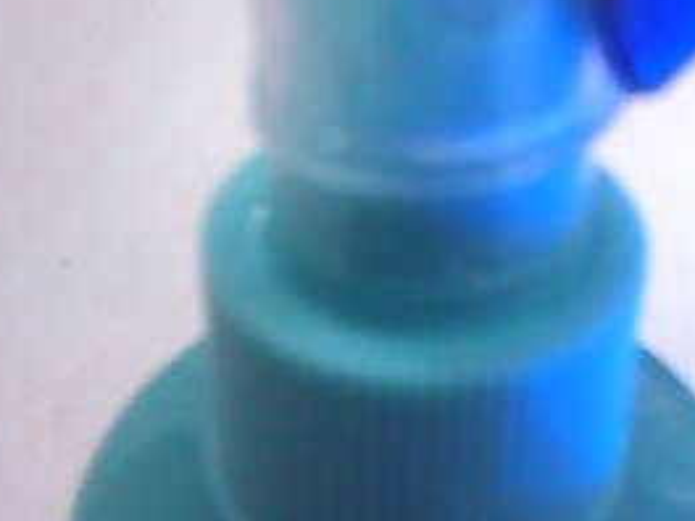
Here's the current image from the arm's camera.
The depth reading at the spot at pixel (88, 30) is 24.7 centimeters.
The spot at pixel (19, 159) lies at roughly 21.7 centimeters from the camera.
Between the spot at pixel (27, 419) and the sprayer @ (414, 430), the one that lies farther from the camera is the spot at pixel (27, 419).
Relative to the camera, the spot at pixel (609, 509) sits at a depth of 7.9 centimeters.
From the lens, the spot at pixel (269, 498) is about 7.4 centimeters away.
